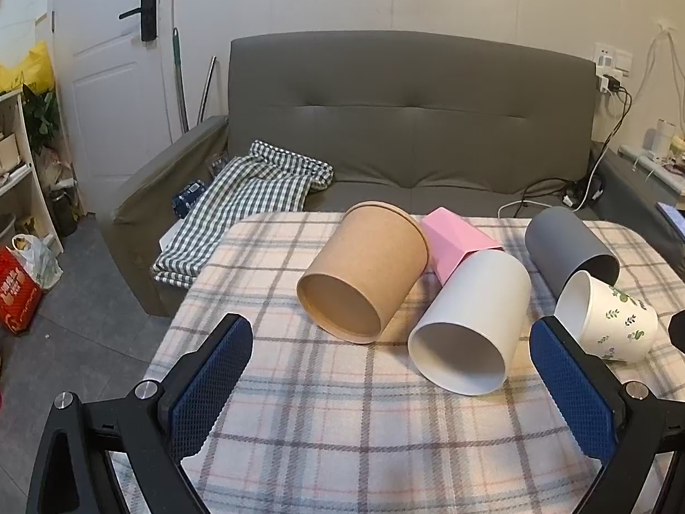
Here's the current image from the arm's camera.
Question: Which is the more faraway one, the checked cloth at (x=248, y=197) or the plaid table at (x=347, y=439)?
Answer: checked cloth

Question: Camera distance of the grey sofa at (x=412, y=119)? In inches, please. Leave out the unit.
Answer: 36.8

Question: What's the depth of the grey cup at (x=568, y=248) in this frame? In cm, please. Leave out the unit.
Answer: 28.5

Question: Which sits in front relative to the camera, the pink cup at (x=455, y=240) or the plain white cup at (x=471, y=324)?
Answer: plain white cup

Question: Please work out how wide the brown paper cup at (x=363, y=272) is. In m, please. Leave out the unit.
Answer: 0.073

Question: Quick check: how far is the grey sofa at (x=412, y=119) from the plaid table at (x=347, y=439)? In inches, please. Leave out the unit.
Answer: 34.1

